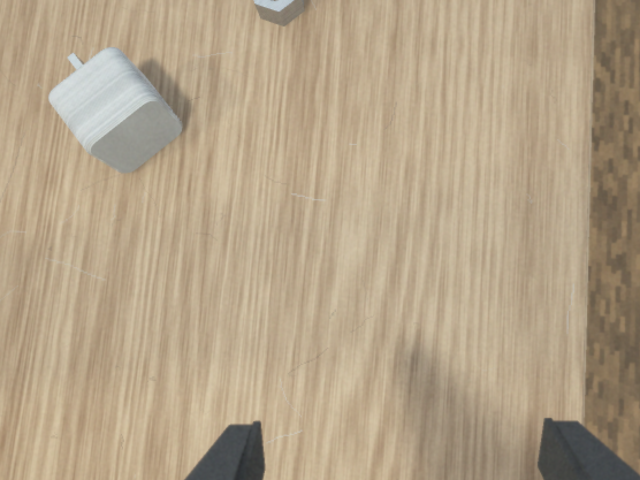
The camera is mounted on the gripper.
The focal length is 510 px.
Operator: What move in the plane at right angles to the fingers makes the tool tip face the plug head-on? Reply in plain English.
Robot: 126 mm to the left and 68 mm up to line up with the plug.
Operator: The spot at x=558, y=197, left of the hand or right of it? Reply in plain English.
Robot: Looks like right.
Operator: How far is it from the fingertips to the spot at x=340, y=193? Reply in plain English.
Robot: roughly 174 mm
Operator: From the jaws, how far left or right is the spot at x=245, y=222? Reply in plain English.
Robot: Should be 71 mm to the left.
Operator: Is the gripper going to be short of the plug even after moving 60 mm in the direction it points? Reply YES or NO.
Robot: YES.
